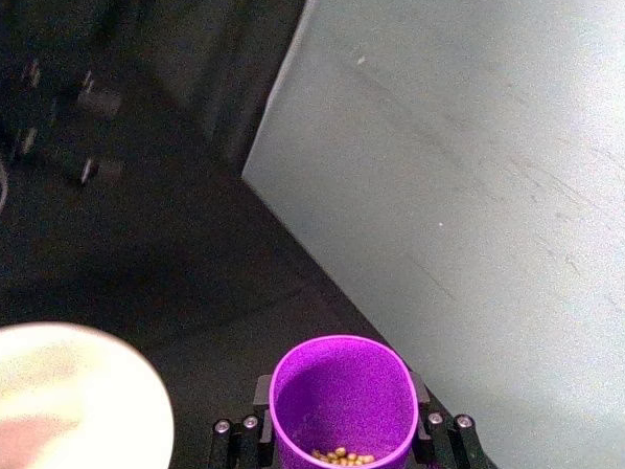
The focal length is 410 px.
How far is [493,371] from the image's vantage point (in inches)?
28.26

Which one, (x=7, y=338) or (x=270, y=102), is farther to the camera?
(x=270, y=102)

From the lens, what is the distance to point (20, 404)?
0.251m

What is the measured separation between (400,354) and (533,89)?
53.5cm

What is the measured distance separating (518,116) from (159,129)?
54.6 cm

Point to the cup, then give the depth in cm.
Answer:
(344, 389), 16.6 cm

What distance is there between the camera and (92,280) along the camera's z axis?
0.377m

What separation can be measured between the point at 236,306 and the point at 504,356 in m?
0.508

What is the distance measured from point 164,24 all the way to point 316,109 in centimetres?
33.3

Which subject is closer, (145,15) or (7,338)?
(7,338)

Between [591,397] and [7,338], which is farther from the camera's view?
[591,397]

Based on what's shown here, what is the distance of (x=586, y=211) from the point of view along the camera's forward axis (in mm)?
591

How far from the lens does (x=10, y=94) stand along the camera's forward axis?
314mm

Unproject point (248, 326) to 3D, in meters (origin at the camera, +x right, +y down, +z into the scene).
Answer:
(-0.065, 0.093, 0.417)

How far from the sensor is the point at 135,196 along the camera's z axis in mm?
482

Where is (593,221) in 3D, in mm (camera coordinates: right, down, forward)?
(403, -19, 587)

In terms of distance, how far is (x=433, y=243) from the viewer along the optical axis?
75.2 cm

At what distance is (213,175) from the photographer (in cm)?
58.4
